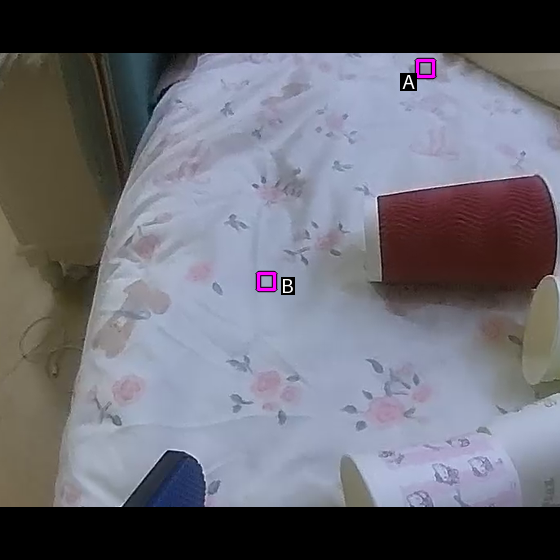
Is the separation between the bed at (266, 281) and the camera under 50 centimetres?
yep
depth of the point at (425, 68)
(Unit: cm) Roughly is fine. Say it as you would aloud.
sixty centimetres
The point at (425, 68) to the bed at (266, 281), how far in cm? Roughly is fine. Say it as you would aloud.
forty-two centimetres
